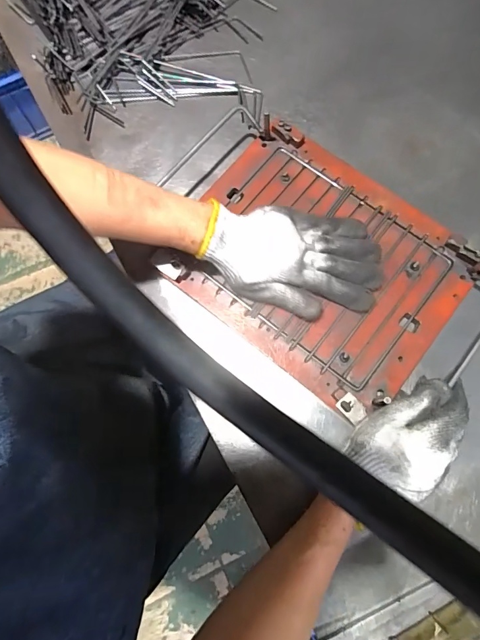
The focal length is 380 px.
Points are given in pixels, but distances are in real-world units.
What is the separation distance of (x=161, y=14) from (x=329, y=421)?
57.1cm

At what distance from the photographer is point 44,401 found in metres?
0.272

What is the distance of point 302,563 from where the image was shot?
294 mm

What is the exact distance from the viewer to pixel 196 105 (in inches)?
19.36

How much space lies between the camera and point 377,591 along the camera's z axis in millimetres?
347

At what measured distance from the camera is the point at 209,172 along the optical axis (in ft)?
1.533

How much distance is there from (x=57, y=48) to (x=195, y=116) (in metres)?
0.212

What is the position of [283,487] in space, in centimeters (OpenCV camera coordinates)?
(4.5, 16.6, 37.5)

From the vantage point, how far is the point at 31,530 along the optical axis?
0.215 meters

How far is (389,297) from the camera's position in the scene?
40.6 cm

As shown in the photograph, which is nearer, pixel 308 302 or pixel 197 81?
pixel 308 302

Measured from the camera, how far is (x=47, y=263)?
47.43 inches

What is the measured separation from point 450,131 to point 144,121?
1.245 feet

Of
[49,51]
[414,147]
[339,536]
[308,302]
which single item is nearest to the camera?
[339,536]

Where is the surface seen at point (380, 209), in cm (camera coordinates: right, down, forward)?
(16.2, -12.6, 43.0)

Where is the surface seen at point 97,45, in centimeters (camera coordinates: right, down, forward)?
(-18.9, -36.6, 51.4)

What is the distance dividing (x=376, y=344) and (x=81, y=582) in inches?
12.59

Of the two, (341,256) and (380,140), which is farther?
(380,140)

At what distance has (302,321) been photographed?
1.316 feet

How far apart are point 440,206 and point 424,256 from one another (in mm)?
81

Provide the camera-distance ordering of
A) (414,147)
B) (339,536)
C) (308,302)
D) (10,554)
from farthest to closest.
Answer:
(414,147)
(308,302)
(339,536)
(10,554)

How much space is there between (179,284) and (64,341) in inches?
7.80

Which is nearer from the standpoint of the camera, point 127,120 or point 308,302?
point 308,302
